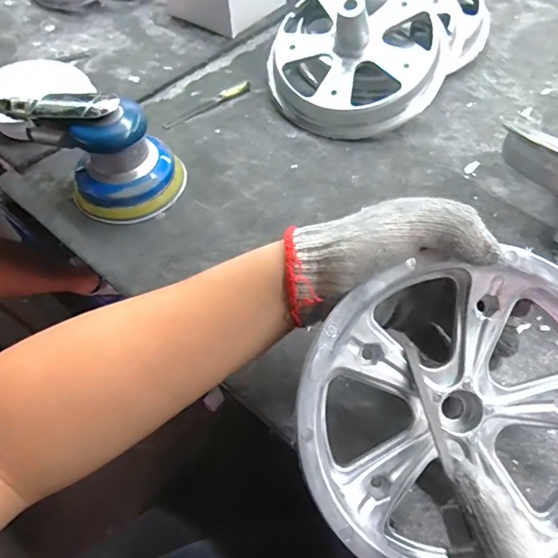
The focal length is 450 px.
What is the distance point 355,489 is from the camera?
282 mm

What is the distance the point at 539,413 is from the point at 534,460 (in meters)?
0.060

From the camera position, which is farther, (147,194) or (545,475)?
(147,194)

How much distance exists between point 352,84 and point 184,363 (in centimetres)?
38.5

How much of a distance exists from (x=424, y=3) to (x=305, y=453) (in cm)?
54.0

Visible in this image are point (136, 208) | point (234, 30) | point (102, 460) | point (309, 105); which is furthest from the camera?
point (234, 30)

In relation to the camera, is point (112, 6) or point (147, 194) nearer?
point (147, 194)

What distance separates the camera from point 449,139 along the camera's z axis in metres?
0.530

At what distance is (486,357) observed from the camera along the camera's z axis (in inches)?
11.74

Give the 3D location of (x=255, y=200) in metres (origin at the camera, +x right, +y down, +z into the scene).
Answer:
(-0.024, -0.081, 0.483)

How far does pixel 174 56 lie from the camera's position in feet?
2.094

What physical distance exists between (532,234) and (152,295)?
14.48 inches

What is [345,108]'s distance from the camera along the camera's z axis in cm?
51.6

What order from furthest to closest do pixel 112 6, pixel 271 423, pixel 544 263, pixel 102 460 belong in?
pixel 112 6 → pixel 271 423 → pixel 102 460 → pixel 544 263

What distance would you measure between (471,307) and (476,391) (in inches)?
2.27

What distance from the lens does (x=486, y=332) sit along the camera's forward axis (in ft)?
0.972

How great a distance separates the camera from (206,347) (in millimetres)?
300

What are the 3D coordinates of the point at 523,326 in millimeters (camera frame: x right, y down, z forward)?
(216, 42, 388)

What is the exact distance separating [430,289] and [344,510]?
15.8 cm

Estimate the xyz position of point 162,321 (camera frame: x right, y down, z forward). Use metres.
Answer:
(-0.072, 0.027, 0.288)

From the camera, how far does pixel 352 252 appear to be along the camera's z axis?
0.269 meters

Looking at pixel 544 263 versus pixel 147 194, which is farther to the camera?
pixel 147 194

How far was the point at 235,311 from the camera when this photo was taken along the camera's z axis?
294mm
